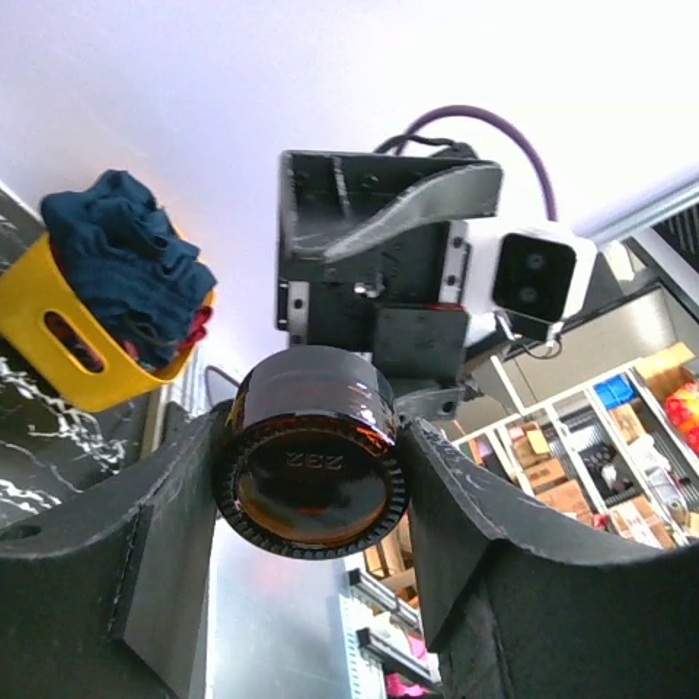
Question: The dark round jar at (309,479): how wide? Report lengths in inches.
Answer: Maybe 1.5 in.

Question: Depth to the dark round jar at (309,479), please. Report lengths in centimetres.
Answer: The dark round jar at (309,479) sits about 12.7 cm away.

